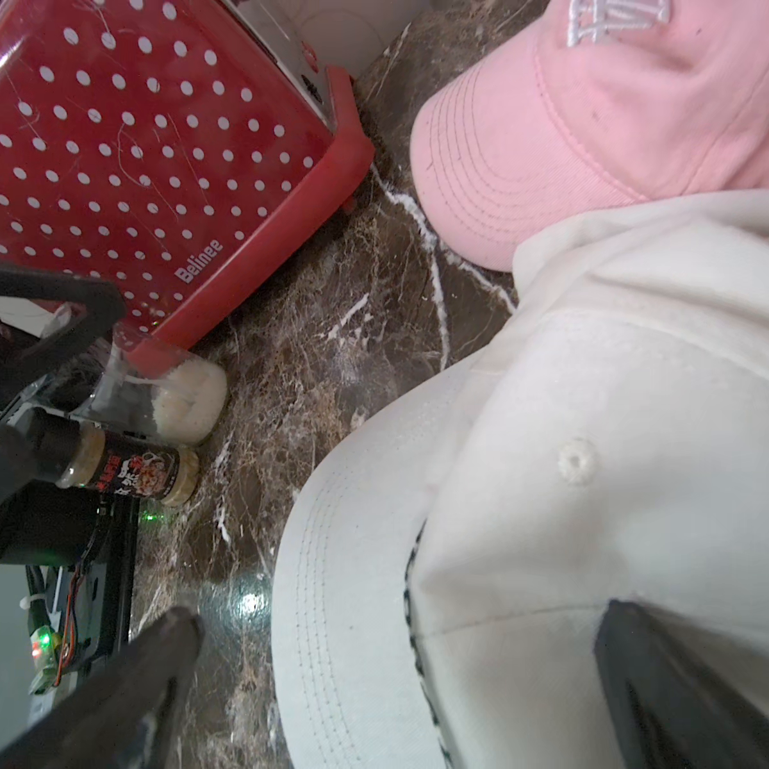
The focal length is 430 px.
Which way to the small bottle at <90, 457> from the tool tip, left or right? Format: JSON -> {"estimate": "left"}
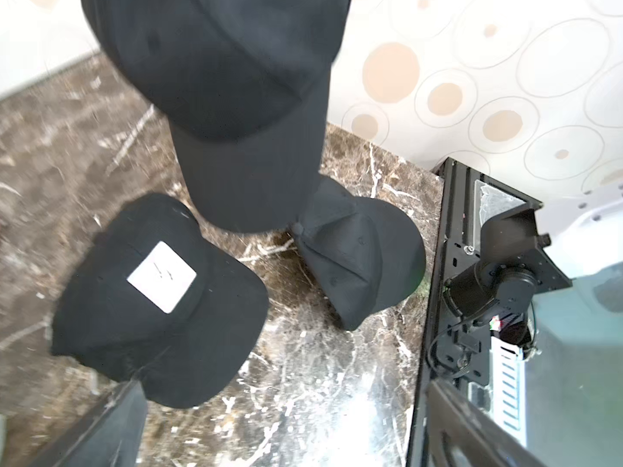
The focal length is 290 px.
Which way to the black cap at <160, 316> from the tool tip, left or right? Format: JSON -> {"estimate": "left"}
